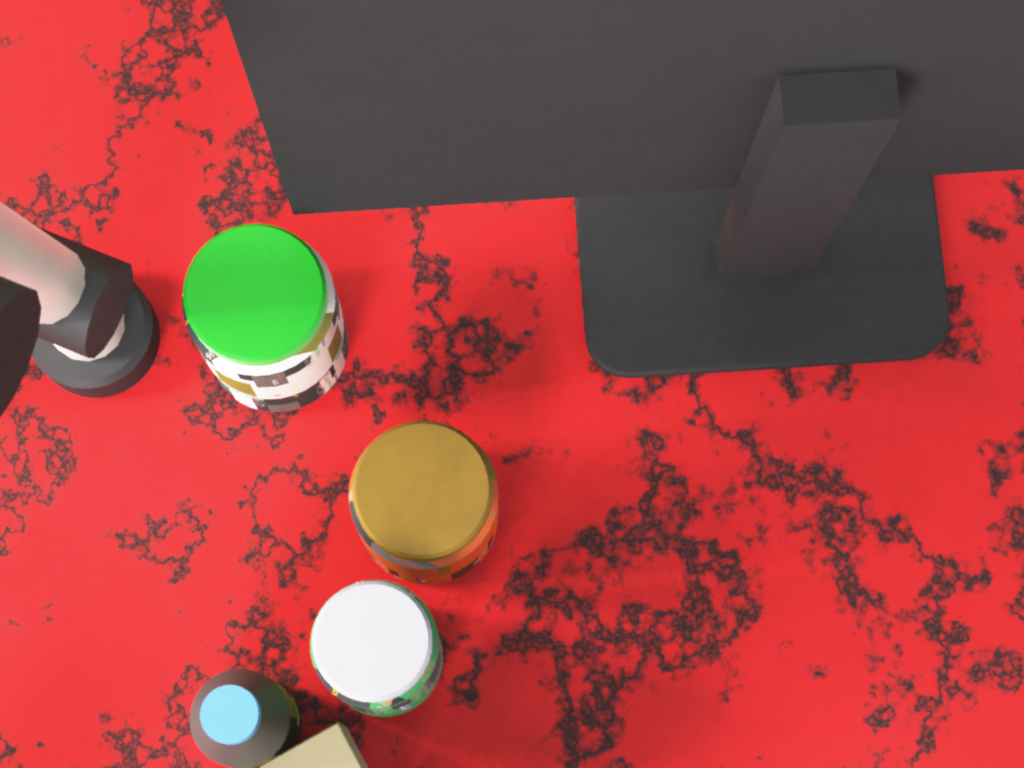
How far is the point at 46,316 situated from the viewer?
1.009 m

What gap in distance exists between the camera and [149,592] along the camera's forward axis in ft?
3.705

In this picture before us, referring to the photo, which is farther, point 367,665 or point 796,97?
point 367,665

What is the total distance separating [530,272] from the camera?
46.20 inches

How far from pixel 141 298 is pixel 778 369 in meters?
0.381

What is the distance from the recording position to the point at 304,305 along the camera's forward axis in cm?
103.9

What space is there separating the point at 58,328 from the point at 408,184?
20.2cm

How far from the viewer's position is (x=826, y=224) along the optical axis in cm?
106.1

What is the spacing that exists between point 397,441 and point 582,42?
284 millimetres

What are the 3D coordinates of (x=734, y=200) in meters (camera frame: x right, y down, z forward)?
(0.124, -0.102, 1.075)

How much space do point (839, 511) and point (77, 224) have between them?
1.613 ft

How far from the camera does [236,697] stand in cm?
99.7

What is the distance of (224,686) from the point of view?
0.998 metres

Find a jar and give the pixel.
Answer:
(377,648)

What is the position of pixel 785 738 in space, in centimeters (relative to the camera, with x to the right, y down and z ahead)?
(15.8, 20.5, 111.5)

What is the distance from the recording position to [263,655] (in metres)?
1.122

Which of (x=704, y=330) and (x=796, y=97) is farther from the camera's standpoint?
(x=704, y=330)

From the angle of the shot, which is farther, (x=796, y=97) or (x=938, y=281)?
(x=938, y=281)
